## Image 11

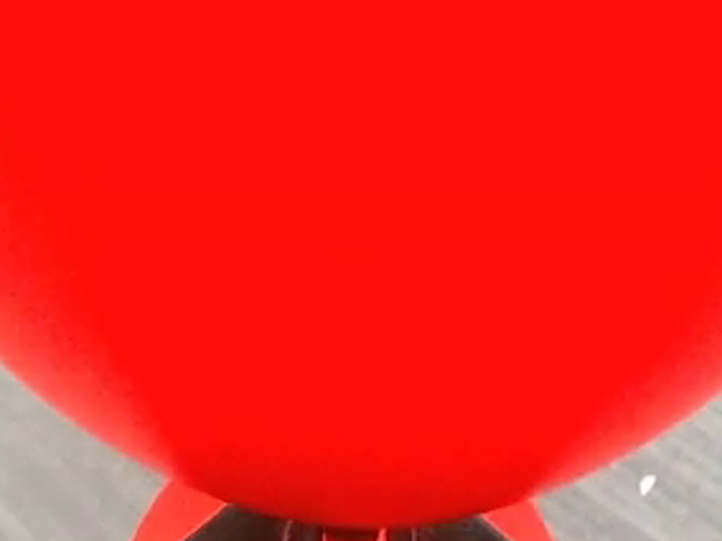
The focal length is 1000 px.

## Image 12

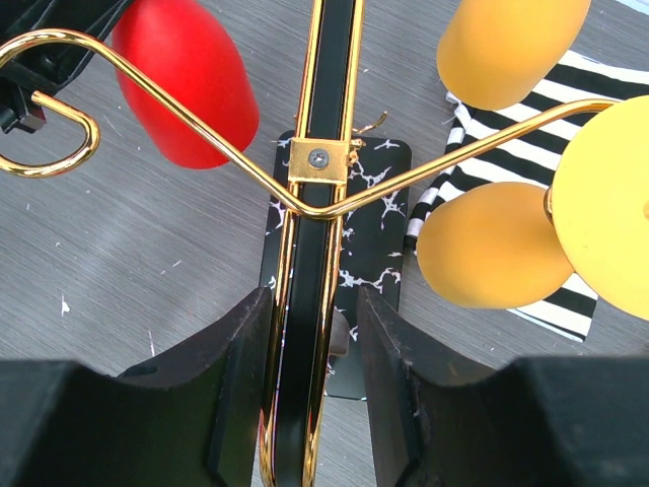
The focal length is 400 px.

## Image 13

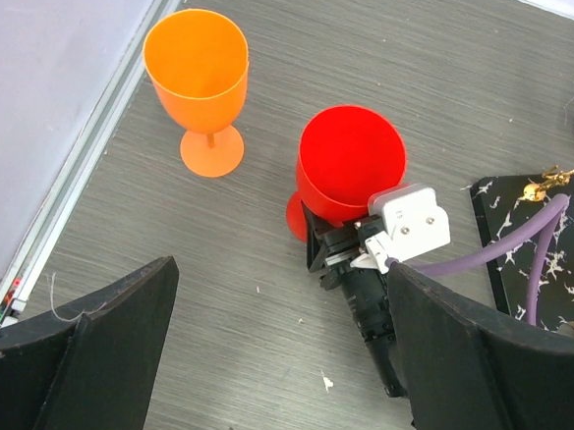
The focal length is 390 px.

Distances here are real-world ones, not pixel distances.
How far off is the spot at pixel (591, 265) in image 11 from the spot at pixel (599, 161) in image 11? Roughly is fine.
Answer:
8 millimeters
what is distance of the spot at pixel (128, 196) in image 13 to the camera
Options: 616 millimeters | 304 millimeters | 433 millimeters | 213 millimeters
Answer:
433 millimeters
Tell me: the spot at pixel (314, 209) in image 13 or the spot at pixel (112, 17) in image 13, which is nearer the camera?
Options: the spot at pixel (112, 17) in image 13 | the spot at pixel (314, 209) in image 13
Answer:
the spot at pixel (314, 209) in image 13
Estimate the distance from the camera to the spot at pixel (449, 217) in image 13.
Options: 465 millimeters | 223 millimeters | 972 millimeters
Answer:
465 millimeters
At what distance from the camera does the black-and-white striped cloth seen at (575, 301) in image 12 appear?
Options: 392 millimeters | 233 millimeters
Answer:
392 millimeters
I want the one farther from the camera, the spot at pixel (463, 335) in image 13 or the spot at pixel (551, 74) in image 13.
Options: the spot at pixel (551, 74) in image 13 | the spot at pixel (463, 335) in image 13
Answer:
the spot at pixel (551, 74) in image 13
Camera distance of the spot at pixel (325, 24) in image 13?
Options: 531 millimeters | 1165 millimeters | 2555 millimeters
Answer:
531 millimeters
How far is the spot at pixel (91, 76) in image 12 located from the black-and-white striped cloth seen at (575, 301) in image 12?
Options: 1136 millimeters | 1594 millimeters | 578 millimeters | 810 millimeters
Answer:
578 millimeters
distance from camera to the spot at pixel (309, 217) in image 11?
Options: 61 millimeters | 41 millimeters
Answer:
61 millimeters
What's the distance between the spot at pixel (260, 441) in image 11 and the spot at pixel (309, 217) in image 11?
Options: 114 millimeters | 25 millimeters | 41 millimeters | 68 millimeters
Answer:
25 millimeters
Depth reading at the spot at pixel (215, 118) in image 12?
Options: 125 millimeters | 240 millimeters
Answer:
240 millimeters
